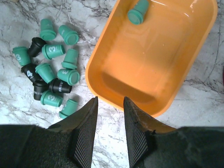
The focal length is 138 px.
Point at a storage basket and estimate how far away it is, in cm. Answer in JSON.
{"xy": [157, 56], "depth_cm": 29.2}
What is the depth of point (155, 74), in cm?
29.4
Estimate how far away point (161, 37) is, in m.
0.29
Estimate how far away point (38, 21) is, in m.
0.35
